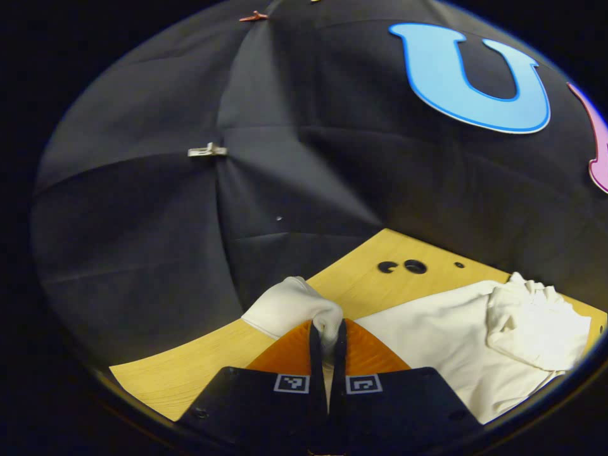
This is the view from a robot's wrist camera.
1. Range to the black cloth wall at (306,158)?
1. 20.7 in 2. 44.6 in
1.
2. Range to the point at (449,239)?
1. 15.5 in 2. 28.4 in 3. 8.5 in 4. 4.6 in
1.
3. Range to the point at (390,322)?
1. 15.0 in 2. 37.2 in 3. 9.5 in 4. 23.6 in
3.
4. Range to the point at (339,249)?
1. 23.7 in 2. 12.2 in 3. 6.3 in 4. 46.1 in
1.
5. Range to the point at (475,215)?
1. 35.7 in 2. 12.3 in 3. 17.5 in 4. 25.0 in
2.
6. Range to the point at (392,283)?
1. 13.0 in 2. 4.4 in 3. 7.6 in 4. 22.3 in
1.
